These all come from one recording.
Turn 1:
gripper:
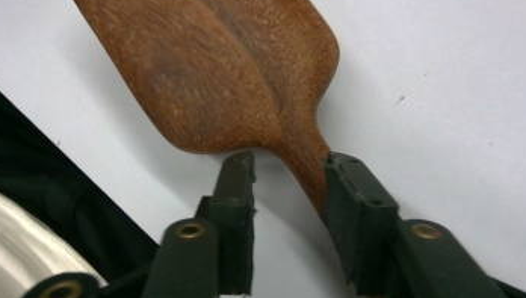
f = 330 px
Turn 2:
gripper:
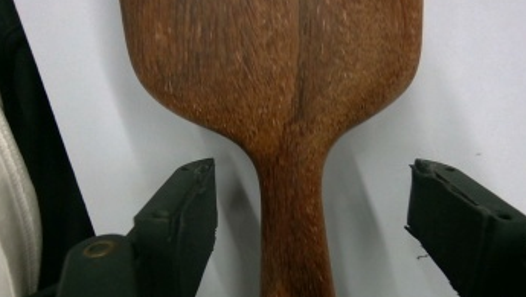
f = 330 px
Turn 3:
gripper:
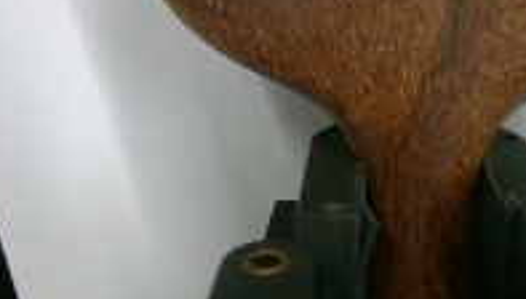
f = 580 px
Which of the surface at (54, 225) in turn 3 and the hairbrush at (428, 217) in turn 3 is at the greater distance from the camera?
The surface at (54, 225) in turn 3.

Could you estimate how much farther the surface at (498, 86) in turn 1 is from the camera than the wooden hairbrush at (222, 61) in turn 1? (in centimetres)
2.6 centimetres.

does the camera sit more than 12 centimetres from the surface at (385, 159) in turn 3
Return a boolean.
False

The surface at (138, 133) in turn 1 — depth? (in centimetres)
16.2 centimetres.

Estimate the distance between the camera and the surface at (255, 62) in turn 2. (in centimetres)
8.3 centimetres.

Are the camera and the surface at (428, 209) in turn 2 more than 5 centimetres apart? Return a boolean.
True

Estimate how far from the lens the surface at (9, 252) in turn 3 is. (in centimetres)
12.0 centimetres.

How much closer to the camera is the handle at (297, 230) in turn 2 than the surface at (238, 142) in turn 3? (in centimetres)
3.4 centimetres.

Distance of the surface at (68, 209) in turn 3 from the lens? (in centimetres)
12.1 centimetres.

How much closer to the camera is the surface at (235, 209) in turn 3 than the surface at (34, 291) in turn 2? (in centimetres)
4.8 centimetres.

